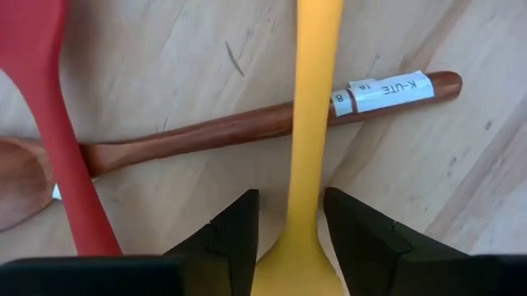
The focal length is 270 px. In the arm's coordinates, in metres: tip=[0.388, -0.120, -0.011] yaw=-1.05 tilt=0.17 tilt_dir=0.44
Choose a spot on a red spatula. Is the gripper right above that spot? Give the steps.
Red spatula: pixel (49, 115)
Going straight down, the gripper lands at: (290, 197)
Gap right in the image ≈ -0.082 m
Gap up in the image ≈ 0.034 m
Image right, in the arm's axes = (cos(yaw), sin(yaw)) = (cos(-1.05), sin(-1.05)) = (0.498, -0.867)
Image up, in the arm's axes = (-sin(yaw), cos(yaw)) = (0.867, 0.498)
Move = gap right × image right + gap up × image up = -0.082 × (0.498, -0.867) + 0.034 × (0.867, 0.498) = (-0.011, 0.088) m
New position = tip + move = (0.388, -0.120) + (-0.011, 0.088) = (0.377, -0.032) m
Distance to move = √((-0.011)² + 0.088²) = 0.089 m
Lined up (within 0.02 m)? 0.089 ≥ 0.02, so no
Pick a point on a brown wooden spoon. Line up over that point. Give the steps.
Brown wooden spoon: pixel (246, 131)
Going straight down, the gripper lands at: (290, 197)
Gap right in the image ≈ -0.016 m
Gap up in the image ≈ 0.028 m
Image right, in the arm's axes = (cos(yaw), sin(yaw)) = (cos(-1.05), sin(-1.05)) = (0.498, -0.867)
Image up, in the arm's axes = (-sin(yaw), cos(yaw)) = (0.867, 0.498)
Move = gap right × image right + gap up × image up = -0.016 × (0.498, -0.867) + 0.028 × (0.867, 0.498) = (0.016, 0.028) m
New position = tip + move = (0.388, -0.120) + (0.016, 0.028) = (0.404, -0.092) m
Distance to move = √(0.016² + 0.028²) = 0.032 m
Lined up to begin with (within 0.02 m)? 0.032 ≥ 0.02, so no
